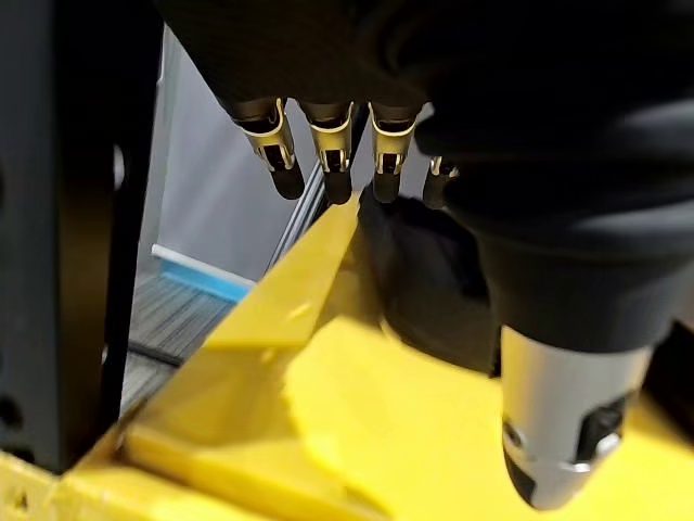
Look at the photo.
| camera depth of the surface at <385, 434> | 0.145 metres |
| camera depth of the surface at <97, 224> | 0.099 metres |
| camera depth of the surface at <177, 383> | 0.136 metres |
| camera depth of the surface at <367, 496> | 0.119 metres |
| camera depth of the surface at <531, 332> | 0.063 metres |
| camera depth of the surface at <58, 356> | 0.101 metres |
